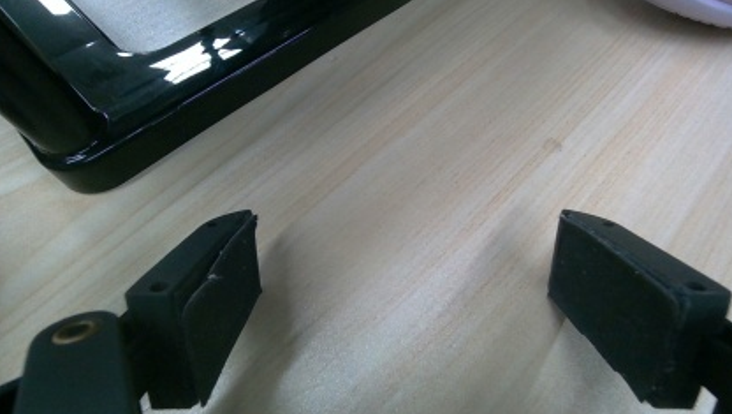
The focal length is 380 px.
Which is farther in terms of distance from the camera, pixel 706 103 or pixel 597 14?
pixel 597 14

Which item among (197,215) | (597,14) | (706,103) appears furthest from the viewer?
(597,14)

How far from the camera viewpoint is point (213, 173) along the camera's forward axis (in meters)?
0.12

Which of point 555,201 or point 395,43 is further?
point 395,43

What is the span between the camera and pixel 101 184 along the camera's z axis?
0.371 ft

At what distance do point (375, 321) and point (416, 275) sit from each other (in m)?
0.02

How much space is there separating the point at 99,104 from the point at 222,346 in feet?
0.29

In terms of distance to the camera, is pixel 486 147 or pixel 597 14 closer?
pixel 486 147

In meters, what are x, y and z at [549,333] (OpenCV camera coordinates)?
(0.047, 0.032, 0.096)

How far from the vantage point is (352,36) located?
15.0cm

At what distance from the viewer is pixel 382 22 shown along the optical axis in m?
0.15

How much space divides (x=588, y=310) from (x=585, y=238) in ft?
0.05

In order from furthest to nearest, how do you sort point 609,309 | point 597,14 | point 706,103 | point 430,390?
point 597,14 > point 706,103 > point 430,390 > point 609,309

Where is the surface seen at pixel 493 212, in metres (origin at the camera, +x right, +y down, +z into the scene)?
(0.038, 0.002, 0.113)

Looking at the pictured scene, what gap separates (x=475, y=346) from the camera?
9.5 cm

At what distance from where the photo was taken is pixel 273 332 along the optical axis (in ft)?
0.32

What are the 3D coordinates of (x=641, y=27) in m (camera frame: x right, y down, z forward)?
(0.113, -0.074, 0.155)

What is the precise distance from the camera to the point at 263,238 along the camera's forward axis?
109 millimetres

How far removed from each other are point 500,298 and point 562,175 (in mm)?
47

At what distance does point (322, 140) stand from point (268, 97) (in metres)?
0.03

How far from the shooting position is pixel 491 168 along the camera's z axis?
12.1cm

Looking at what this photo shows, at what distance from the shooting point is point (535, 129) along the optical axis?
128 mm

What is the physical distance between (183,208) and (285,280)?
0.04 m
